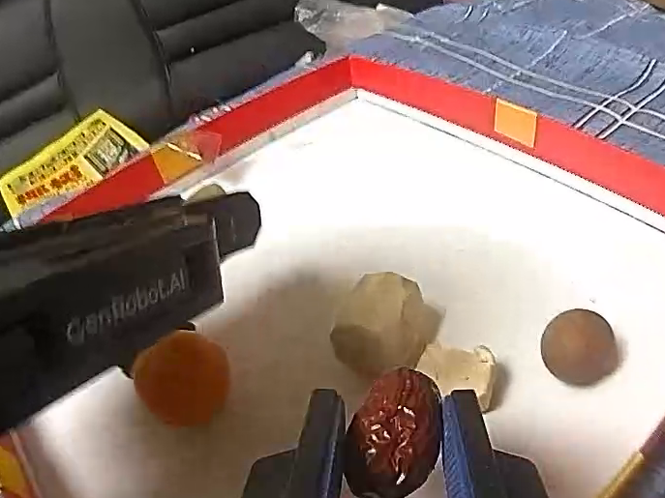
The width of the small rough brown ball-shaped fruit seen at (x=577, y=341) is 1 inch.
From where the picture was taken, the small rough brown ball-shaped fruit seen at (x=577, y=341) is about 7 inches away.
